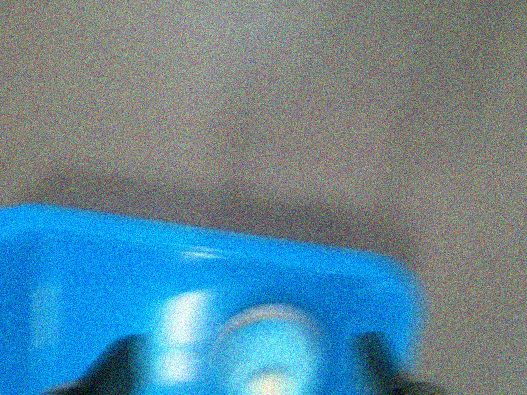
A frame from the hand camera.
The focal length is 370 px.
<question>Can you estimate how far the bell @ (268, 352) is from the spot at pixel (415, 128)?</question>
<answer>That's roughly 16.1 centimetres.</answer>
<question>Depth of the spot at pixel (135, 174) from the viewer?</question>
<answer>About 23.7 centimetres.</answer>
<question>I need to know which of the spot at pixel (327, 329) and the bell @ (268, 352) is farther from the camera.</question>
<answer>Looks like the spot at pixel (327, 329).</answer>
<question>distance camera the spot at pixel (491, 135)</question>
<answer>22.4 centimetres from the camera.</answer>
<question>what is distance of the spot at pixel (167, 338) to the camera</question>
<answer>Approximately 25.0 centimetres.</answer>
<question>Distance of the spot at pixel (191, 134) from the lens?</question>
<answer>That's 23.1 centimetres.</answer>
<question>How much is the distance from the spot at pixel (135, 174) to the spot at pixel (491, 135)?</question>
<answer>Just about 22.5 centimetres.</answer>
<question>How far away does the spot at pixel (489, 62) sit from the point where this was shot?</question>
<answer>21.7 centimetres or so.</answer>
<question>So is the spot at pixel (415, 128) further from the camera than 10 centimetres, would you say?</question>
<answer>yep</answer>
